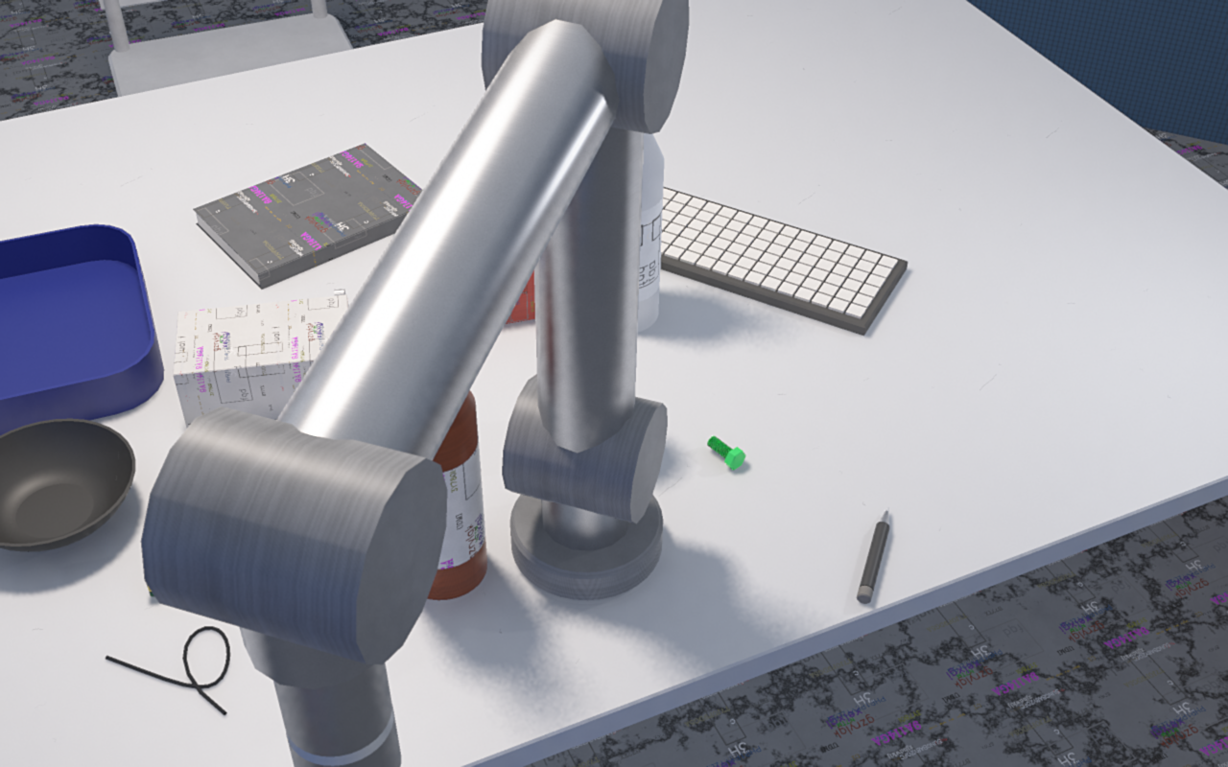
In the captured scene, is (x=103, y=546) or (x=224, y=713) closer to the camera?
(x=224, y=713)

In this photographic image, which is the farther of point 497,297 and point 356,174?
point 356,174

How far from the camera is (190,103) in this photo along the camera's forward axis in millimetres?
1800

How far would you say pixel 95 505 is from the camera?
4.182ft

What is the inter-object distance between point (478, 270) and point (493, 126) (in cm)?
10.8

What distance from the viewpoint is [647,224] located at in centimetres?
138.5

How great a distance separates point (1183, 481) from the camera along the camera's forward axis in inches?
51.83

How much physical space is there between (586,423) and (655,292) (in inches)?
14.92

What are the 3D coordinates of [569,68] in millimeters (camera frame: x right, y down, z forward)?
(-27, -190, 862)

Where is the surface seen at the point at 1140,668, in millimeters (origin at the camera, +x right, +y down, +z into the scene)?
(815, 442, 2216)

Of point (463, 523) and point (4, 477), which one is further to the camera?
point (4, 477)

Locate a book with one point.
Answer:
[310,215]

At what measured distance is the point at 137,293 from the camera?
59.24 inches

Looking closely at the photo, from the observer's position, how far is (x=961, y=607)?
2.303 metres

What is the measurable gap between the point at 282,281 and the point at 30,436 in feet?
1.084

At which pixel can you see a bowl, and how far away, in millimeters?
[60, 482], 1296 millimeters

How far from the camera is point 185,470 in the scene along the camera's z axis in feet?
2.148

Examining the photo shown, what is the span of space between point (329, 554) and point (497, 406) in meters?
0.755

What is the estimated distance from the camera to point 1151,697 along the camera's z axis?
7.137ft
